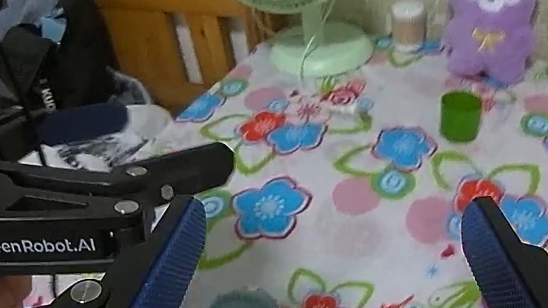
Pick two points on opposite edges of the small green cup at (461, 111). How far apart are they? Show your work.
Real size ≈ 6.6 cm
Edge pixels: (461, 91), (461, 143)
Apparent size = 143 - 91 = 52 px
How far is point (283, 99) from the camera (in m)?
0.63
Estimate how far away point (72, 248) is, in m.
0.11
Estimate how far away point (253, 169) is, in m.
0.51
